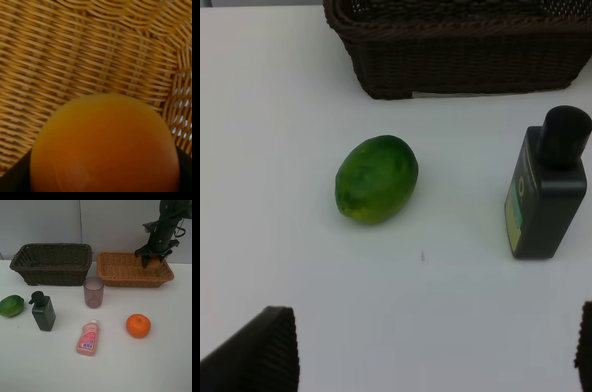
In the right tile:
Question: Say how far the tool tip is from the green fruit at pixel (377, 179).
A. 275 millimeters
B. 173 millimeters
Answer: A

